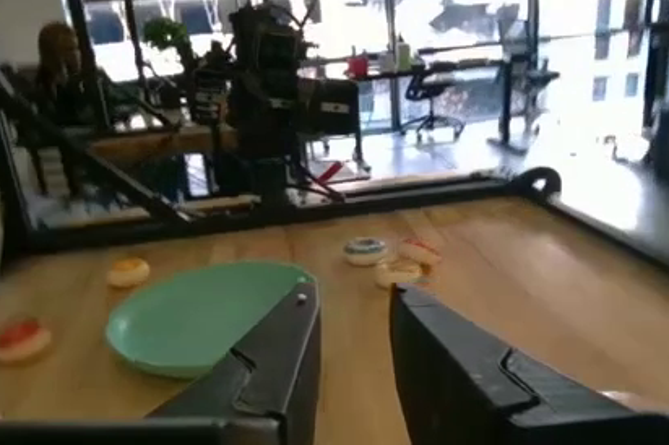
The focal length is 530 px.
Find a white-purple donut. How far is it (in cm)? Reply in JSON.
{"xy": [366, 249], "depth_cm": 60.9}
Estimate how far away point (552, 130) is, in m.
3.937
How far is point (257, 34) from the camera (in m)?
0.584
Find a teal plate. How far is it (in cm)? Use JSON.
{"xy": [177, 324], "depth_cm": 50.0}
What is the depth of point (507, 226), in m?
0.670
